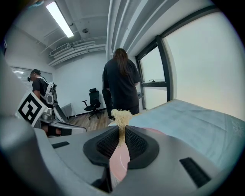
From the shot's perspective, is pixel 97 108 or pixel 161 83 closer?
pixel 161 83

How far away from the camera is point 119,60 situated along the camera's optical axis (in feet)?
1.995

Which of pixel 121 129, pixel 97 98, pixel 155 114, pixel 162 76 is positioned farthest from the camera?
pixel 97 98

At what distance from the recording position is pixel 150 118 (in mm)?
378

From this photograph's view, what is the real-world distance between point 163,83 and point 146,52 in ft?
2.641

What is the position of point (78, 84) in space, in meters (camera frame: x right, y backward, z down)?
(-1.894, -2.087, -0.578)

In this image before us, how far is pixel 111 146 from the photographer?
7.8 cm

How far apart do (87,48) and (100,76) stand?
1265 mm

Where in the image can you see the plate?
(120, 157)

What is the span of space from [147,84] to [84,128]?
157.8 centimetres

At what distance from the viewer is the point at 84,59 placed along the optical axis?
6.425 feet

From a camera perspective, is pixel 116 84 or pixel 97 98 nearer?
pixel 116 84

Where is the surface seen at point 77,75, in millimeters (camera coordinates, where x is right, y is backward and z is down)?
(-1907, -2024, -920)

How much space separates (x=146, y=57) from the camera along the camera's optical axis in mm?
1171

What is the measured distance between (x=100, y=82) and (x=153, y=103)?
2.111 metres

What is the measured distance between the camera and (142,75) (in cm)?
157.5

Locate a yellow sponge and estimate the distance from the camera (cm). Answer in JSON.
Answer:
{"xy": [121, 117], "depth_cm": 11.4}

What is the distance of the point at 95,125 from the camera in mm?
1565

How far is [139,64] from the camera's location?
150.1cm
